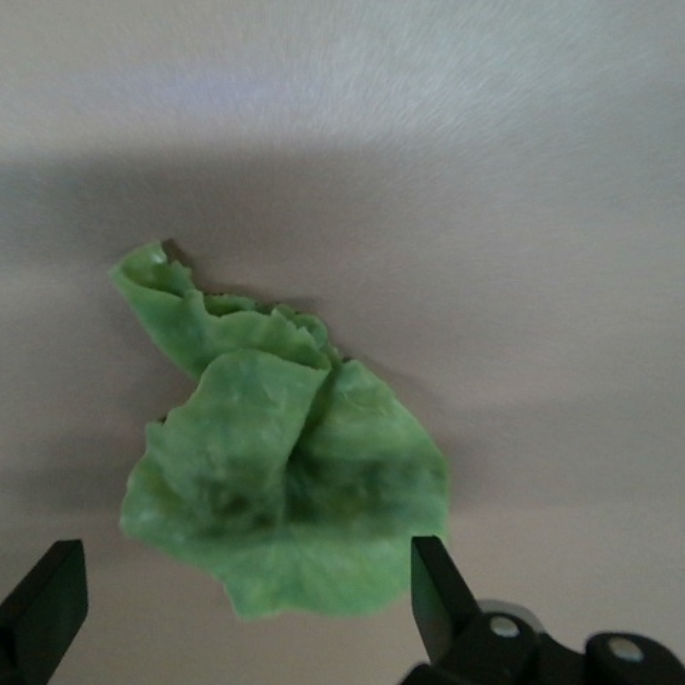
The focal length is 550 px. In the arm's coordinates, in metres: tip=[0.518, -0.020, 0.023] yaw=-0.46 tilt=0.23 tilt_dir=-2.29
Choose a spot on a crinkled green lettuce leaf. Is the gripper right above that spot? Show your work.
Crinkled green lettuce leaf: pixel (290, 481)
Where the gripper would land: (249, 545)
Gap right in the picture ≈ 0.012 m
Gap up in the picture ≈ 0.018 m
Picture right, in the arm's axes = (cos(yaw), sin(yaw)) = (cos(-0.46), sin(-0.46)) = (0.896, -0.444)
Picture up, in the arm's axes = (-sin(yaw), cos(yaw)) = (0.444, 0.896)
Move = gap right × picture right + gap up × picture up = 0.012 × (0.896, -0.444) + 0.018 × (0.444, 0.896) = (0.019, 0.011) m
Target = tip + move = (0.518, -0.020) + (0.019, 0.011) = (0.537, -0.009) m
Distance to move = √(0.019² + 0.011²) = 0.022 m
Lined up (within 0.02 m)? 0.022 ≥ 0.02, so no
